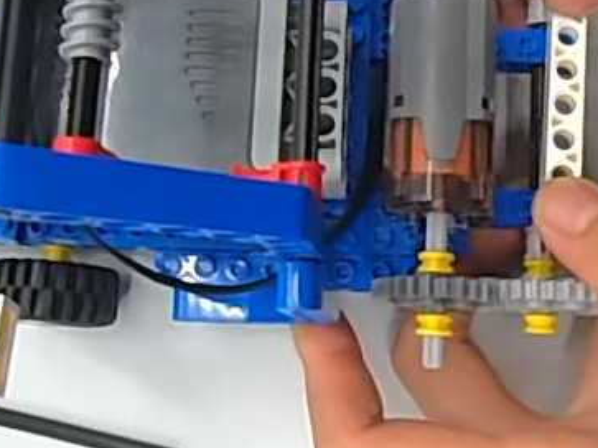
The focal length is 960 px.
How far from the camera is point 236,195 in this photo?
12.9 cm

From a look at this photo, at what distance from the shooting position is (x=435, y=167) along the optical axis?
19.4 cm

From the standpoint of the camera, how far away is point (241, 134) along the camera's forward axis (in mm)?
190

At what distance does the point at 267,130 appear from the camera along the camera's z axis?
0.19 metres

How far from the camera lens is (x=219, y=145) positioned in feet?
0.62

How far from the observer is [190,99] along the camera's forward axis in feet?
0.63

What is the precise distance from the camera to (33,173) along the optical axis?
0.378 feet
